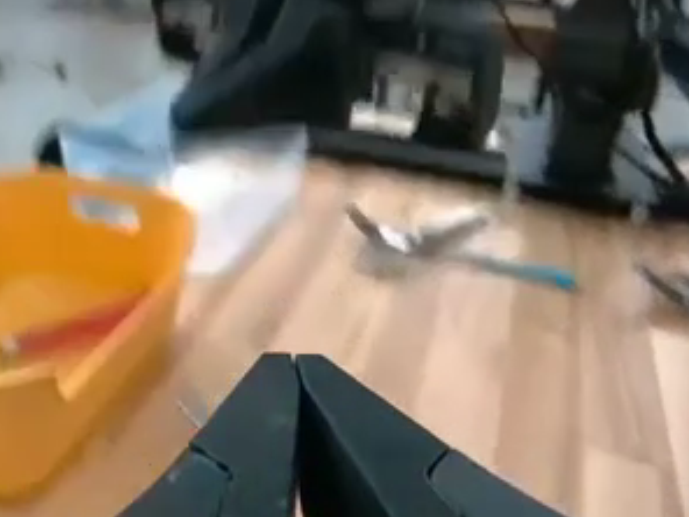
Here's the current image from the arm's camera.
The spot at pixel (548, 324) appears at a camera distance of 524 millimetres.
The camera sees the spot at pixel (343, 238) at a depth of 607 millimetres.
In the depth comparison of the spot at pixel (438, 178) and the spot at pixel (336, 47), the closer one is the spot at pixel (336, 47).
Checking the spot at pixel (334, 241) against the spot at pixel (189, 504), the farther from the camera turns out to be the spot at pixel (334, 241).
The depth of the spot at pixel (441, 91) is 306 millimetres.
